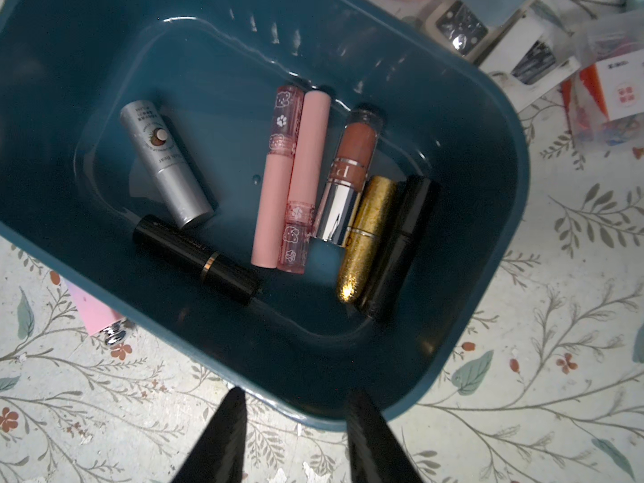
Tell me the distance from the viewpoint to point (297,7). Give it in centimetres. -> 14.7
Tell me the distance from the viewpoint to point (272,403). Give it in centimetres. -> 13.1
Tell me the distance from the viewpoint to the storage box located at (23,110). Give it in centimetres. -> 14.6
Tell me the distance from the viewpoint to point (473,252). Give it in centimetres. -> 14.8
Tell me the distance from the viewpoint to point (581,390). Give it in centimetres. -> 20.9
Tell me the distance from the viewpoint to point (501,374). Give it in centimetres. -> 20.7
